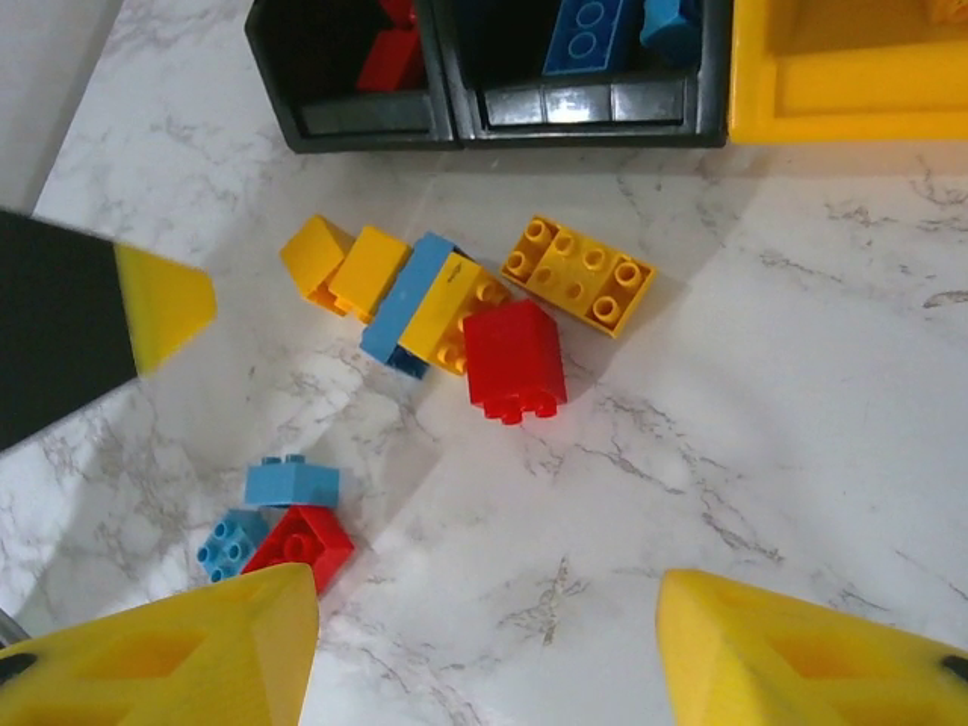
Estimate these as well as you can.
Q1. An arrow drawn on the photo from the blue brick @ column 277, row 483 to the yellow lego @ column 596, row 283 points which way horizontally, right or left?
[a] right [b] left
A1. a

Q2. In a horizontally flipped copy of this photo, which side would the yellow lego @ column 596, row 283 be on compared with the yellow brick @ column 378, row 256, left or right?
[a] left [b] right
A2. a

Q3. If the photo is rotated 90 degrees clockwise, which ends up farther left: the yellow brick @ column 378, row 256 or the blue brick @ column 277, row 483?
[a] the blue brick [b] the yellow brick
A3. a

